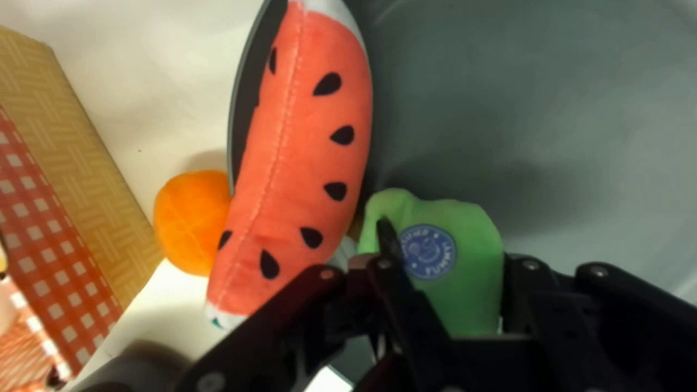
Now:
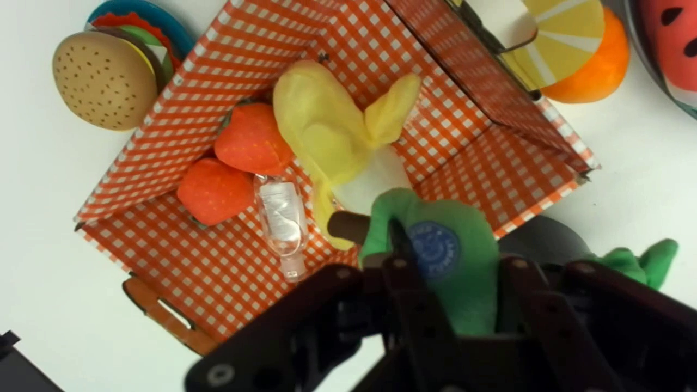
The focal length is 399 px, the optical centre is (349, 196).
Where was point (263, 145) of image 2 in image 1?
out of view
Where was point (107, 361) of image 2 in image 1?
out of view
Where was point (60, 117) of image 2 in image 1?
out of view
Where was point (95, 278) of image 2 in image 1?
out of view
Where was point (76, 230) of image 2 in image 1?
out of view
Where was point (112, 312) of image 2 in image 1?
out of view
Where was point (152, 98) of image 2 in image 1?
out of view
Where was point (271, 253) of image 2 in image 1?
out of view
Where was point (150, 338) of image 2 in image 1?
out of view
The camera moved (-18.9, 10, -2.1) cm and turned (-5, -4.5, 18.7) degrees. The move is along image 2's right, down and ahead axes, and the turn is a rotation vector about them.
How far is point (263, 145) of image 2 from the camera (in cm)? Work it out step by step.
Same point in image 1: out of view, so can't triangulate
Depth by eye: about 26.8 cm
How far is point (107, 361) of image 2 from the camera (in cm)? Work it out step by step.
Same point in image 1: out of view, so can't triangulate
Depth by eye: about 48.6 cm
